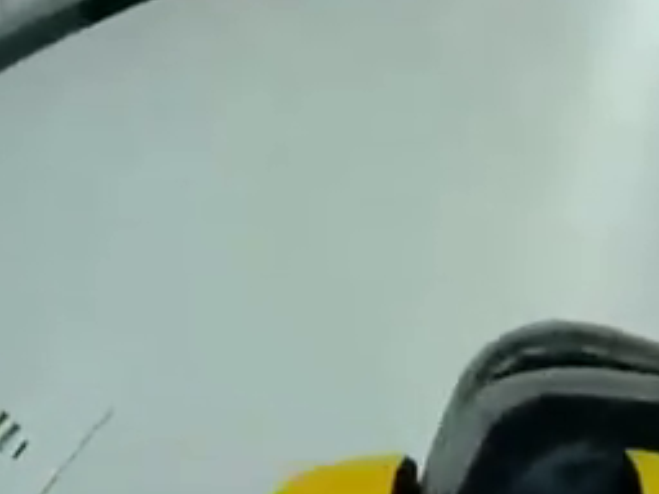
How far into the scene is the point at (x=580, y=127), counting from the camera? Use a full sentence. The camera sees the point at (x=580, y=127) at a depth of 278 mm.
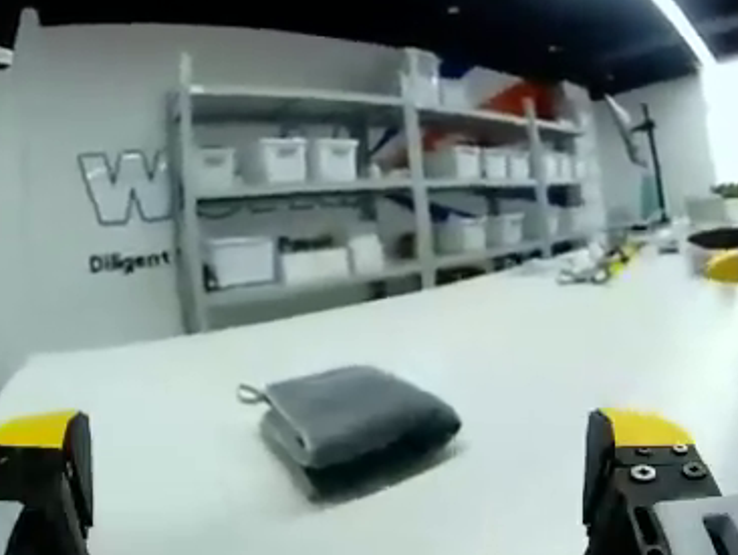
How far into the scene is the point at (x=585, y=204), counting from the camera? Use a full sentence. The camera sees the point at (x=585, y=204) at a depth of 4718 mm.
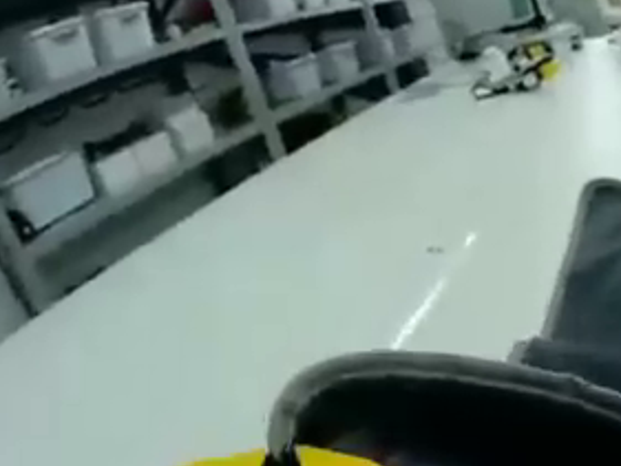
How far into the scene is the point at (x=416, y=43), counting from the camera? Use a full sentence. The camera sees the point at (x=416, y=43) at a depth of 4322 mm.
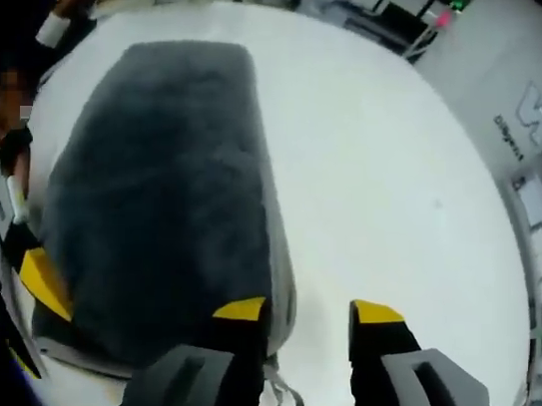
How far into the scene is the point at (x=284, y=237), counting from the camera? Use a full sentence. The camera sees the point at (x=284, y=237) at a depth of 155 mm.
